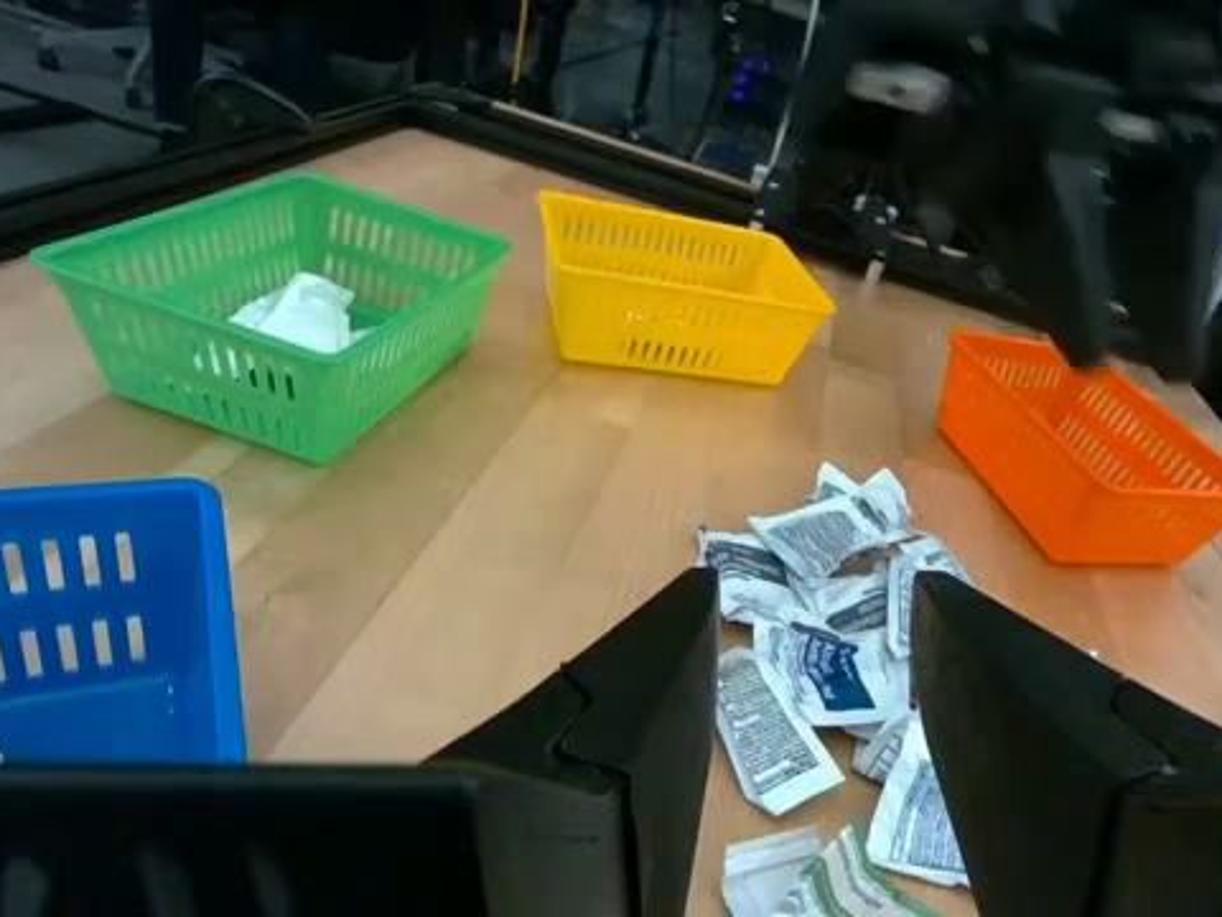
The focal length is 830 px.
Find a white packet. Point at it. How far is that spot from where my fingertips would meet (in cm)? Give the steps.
Where the fingertips would meet: pixel (806, 612), depth ~ 11.0 cm
White packet: pixel (787, 773), depth ~ 24.2 cm
Forward = object depth - fingertip depth = 24.2 - 11.0 = 13.2 cm
Right of the fingertips ~ 0.7 cm
Down from the fingertips ~ 7.1 cm
Total distance = sqrt(forward**2 + right**2 + down**2) = sqrt(13.2**2 + 0.7**2 + 7.1**2) = 15.0 cm
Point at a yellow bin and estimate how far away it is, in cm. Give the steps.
Location: (686, 296)
Edge pixels: (549, 274), (834, 309)
Apparent size = sqrt((834 - 549)**2 + (309 - 274)**2) = 287 px
Real size ~ 14.9 cm
Distance = focal length * real size / apparent size = 830 * 14.9 / 287 = 43.1 cm
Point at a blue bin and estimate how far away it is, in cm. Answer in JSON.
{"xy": [70, 576], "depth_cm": 19.7}
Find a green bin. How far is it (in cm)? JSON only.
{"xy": [306, 220], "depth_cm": 39.6}
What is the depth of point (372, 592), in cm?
26.5
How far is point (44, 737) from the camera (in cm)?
19.7
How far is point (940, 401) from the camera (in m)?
0.482
